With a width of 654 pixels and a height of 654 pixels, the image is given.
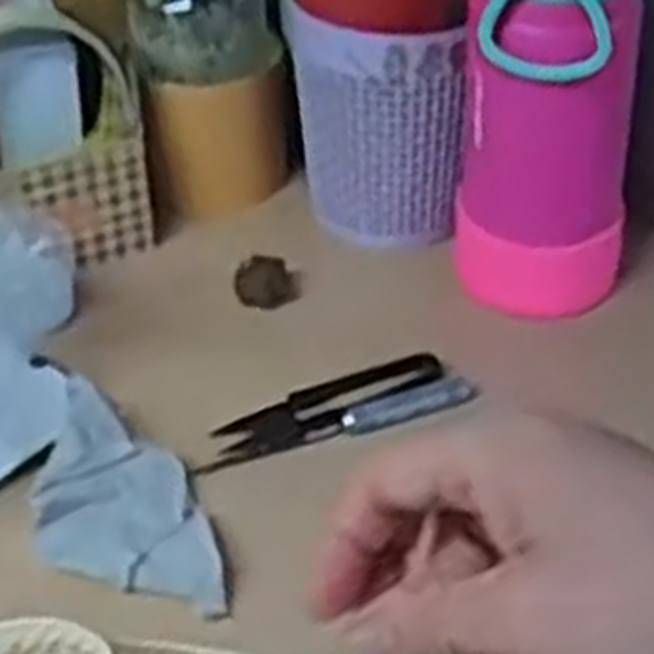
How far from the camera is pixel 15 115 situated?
2.339ft

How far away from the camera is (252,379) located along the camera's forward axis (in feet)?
2.301

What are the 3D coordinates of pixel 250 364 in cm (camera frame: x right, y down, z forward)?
(-3.6, 1.8, 70.4)

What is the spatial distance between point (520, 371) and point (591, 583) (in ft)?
1.016

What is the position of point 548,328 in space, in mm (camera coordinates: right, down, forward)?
(102, 1, 666)

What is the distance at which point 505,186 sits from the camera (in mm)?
636

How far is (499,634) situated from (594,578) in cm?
2.9

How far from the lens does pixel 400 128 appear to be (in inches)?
26.15

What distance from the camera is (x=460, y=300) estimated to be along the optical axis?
68.1 centimetres

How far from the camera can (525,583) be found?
14.03 inches

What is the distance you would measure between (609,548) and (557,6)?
285 mm

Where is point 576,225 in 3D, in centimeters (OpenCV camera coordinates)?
(11.2, -4.5, 64.8)

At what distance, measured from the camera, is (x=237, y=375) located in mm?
702

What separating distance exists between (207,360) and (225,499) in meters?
0.137

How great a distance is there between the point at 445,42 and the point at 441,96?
0.027 m

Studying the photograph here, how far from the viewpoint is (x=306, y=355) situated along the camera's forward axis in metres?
0.702

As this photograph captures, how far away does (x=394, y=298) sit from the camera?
698mm
